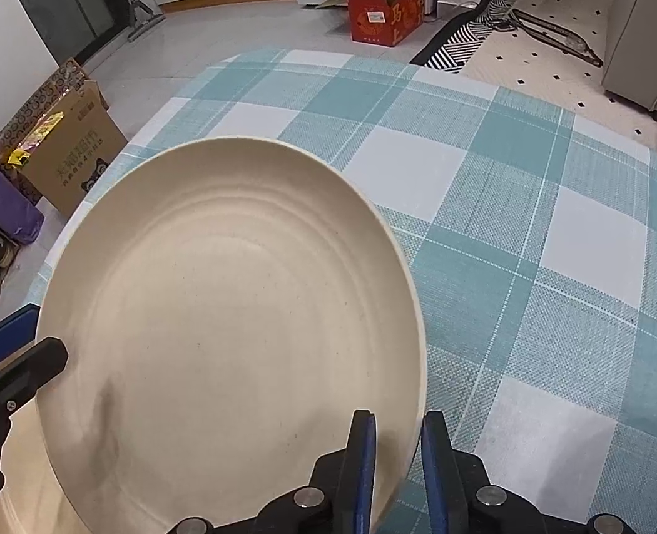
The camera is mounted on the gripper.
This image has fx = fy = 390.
> Tell me the distance from the viewpoint to the point at (200, 529).
6.3 cm
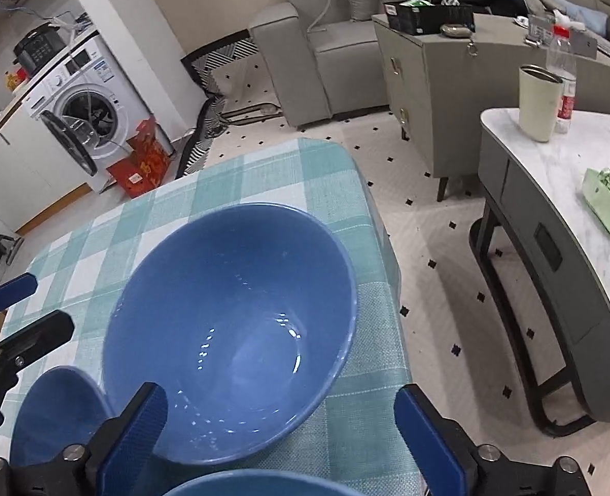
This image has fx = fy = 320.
> Tell me the distance from the viewpoint to the point at (406, 110).
84.8 cm
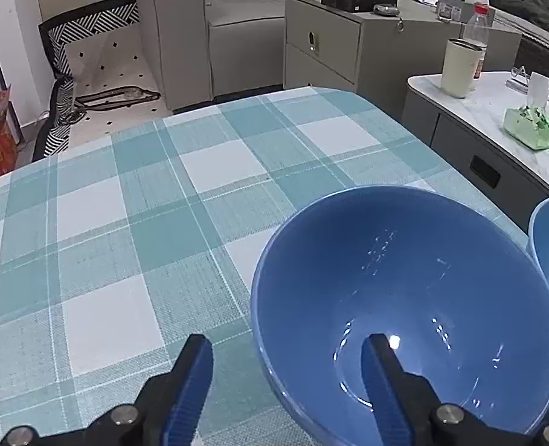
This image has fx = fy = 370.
> Tell me the distance from the viewpoint to the point at (223, 352).
24.6 cm
